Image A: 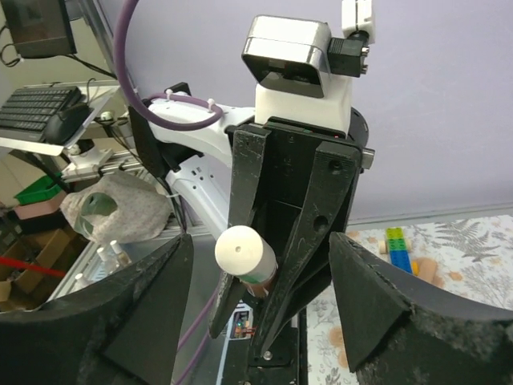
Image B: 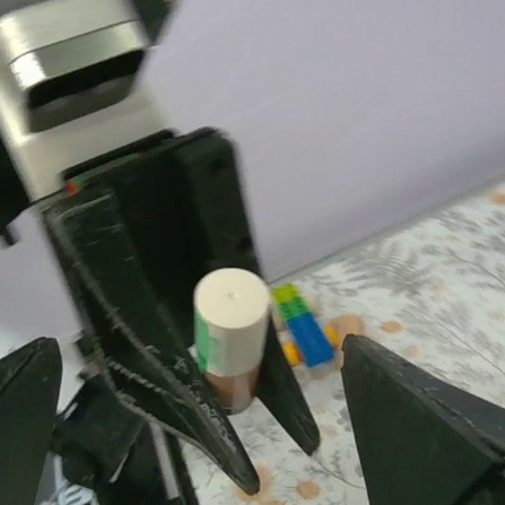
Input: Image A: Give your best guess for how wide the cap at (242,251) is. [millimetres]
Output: 22
